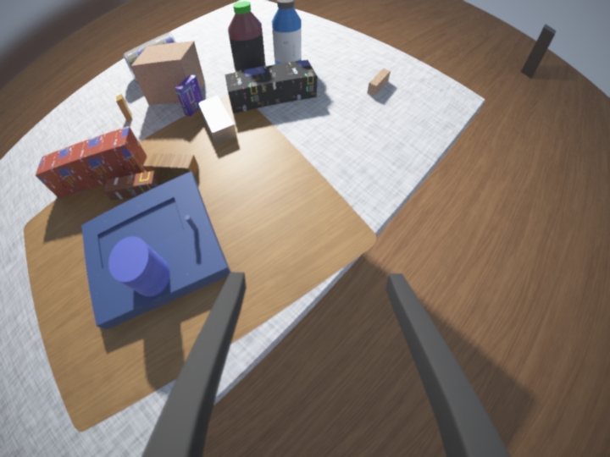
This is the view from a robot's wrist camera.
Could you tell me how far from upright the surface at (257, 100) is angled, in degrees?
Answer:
0
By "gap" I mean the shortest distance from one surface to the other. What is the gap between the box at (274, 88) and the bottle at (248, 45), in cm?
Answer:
3.5
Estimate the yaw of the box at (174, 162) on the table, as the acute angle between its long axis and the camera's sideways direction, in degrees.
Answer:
7
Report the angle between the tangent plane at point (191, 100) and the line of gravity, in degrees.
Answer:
0
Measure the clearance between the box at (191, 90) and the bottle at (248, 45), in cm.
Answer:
8.8
